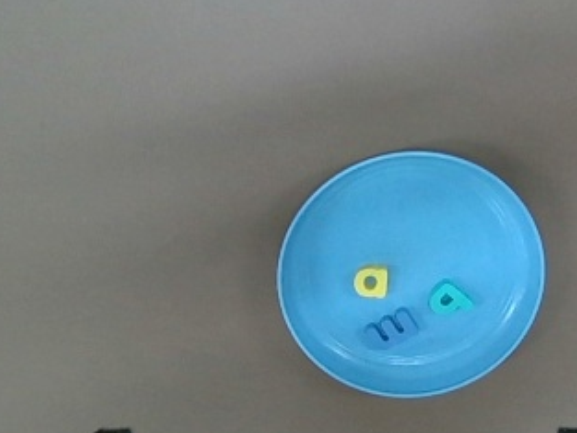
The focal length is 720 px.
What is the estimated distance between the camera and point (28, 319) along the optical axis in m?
0.58

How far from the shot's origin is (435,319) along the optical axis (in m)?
0.55

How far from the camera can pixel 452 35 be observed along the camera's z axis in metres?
0.49

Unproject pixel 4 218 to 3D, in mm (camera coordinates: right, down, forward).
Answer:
(-204, 0, 556)

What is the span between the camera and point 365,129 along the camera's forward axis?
1.686 ft

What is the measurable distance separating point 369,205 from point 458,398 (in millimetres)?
185

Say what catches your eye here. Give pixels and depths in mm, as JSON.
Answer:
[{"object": "blue plate", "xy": [406, 207], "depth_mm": 526}]

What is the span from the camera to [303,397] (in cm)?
58.9

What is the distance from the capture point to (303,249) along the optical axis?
0.54 meters

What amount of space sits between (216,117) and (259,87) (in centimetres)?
3.7

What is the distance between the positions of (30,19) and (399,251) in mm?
306

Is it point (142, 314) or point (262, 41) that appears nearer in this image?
point (262, 41)

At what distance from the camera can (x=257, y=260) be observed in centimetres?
55.3

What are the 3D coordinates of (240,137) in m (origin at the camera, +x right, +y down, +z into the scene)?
(-0.033, -0.057, 0.522)

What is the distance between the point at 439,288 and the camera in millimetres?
539

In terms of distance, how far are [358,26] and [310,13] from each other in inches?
1.35

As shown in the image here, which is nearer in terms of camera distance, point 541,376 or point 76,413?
point 541,376

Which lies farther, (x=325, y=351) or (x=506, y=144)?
(x=325, y=351)
